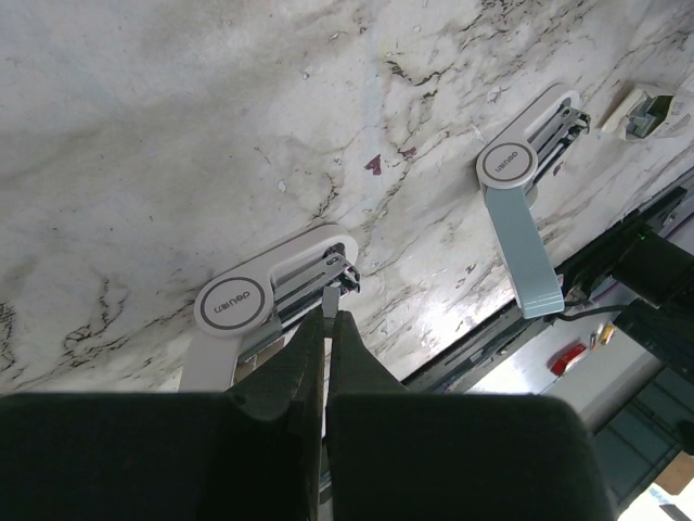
Query: Estimate the real-world distance between the thin pale staple strip at (325, 306) and the surface at (16, 127). Round it.
Result: 9 cm
Query: Report the depth value at the surface at (181, 348). Round it.
Result: 16 cm
Query: Please verify whether the lens is less than 8 cm from the thin pale staple strip at (325, 306).
Result: No
Query: What's the depth of the surface at (16, 127) in this frame? Round it.
Result: 9 cm
Query: Need depth of the surface at (42, 334) from the camera. Round it.
Result: 12 cm
